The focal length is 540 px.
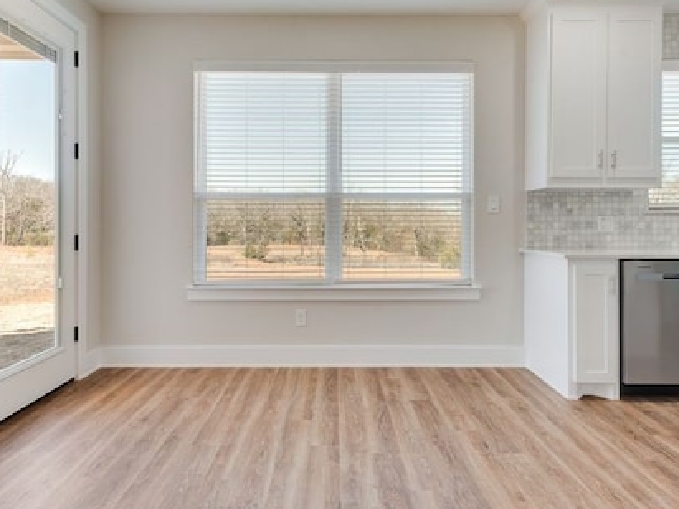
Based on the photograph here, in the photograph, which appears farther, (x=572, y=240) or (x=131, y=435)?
(x=572, y=240)

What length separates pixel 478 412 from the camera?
308 centimetres

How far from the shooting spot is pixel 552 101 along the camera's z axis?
3.51 meters

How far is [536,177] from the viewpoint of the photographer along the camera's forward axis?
12.3ft

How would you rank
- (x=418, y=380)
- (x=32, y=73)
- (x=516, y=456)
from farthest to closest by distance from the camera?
(x=418, y=380), (x=32, y=73), (x=516, y=456)

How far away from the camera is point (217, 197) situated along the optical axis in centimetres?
398

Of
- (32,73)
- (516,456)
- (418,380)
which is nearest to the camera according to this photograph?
(516,456)

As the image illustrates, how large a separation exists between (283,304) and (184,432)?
1399mm

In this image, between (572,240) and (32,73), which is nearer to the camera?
(32,73)

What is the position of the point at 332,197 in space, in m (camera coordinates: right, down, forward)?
(-0.05, -0.43, 4.00)

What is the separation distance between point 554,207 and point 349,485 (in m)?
2.62

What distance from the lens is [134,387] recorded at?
138 inches

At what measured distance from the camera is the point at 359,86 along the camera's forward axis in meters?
3.94

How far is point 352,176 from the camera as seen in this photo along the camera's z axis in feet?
13.1

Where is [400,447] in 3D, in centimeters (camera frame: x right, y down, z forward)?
(29, 91, 260)

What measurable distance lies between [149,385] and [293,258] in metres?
1.31

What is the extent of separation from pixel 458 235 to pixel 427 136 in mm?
780

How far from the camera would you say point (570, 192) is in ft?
12.8

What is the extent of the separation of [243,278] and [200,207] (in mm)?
621

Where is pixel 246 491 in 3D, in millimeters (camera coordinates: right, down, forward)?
(-366, 933, 2175)

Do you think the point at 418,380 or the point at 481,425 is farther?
the point at 418,380

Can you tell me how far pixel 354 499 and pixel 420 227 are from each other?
2307mm

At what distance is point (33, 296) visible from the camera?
3136 millimetres
